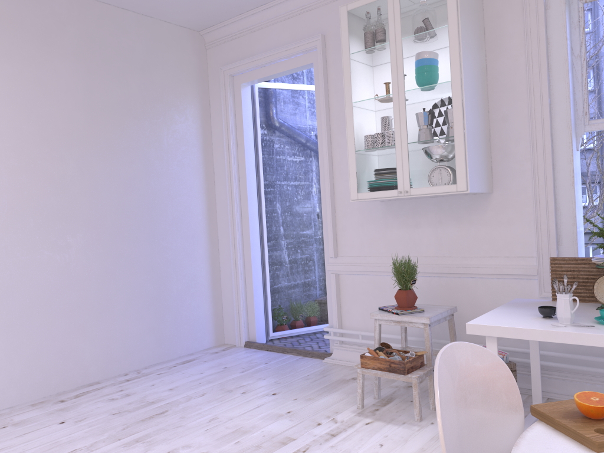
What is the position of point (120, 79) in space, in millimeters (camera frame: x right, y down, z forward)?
(-1463, -1178, 4205)

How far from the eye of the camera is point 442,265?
352cm

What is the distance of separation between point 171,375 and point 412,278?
204cm

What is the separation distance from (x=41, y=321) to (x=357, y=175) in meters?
2.42

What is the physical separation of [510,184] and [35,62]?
3.32 metres

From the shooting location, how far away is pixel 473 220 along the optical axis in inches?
133

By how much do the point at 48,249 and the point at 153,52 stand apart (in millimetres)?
1886

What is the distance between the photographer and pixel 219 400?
11.1ft

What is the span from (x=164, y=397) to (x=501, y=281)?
2328mm

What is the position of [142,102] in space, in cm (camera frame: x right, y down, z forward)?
(-133, -103, 436)

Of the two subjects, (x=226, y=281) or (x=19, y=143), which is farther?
(x=226, y=281)

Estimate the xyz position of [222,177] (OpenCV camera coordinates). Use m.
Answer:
(-0.74, -0.45, 4.87)

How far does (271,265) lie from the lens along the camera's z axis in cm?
494

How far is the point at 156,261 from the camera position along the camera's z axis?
4404mm

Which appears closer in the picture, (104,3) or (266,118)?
(104,3)

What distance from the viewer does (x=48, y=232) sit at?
12.2ft

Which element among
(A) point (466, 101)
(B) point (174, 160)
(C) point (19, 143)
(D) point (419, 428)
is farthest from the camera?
(B) point (174, 160)

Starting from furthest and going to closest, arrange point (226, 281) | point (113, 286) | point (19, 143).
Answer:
point (226, 281)
point (113, 286)
point (19, 143)

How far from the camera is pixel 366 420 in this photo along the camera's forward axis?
2.91m

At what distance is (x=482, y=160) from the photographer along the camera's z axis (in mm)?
3186

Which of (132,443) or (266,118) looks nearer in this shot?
(132,443)

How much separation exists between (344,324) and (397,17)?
2.23 m

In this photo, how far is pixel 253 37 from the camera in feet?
14.9
